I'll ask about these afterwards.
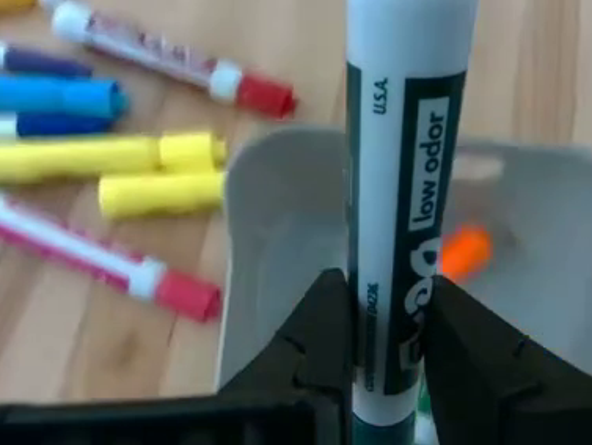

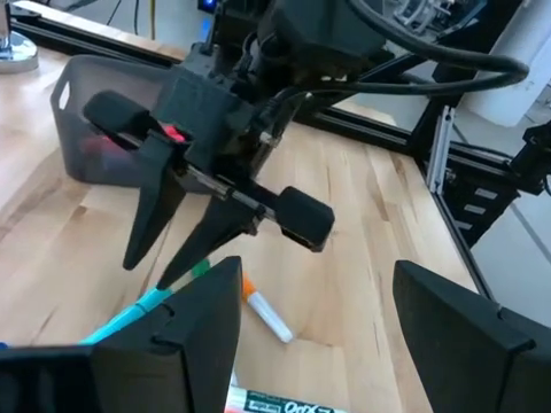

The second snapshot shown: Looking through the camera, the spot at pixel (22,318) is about 26.5 cm away.
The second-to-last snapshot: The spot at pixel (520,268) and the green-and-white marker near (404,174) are 17.0 cm apart.
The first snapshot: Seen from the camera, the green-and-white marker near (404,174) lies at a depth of 7.2 cm.
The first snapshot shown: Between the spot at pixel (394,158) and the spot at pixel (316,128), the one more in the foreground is the spot at pixel (394,158).
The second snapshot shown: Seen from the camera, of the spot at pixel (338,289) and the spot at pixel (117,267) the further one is the spot at pixel (338,289).
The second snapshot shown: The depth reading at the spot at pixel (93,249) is 32.7 cm.
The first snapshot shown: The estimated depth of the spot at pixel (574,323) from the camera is 18.7 cm.
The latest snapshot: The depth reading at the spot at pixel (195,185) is 40.5 cm.
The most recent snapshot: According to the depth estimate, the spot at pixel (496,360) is 6.1 cm from the camera.
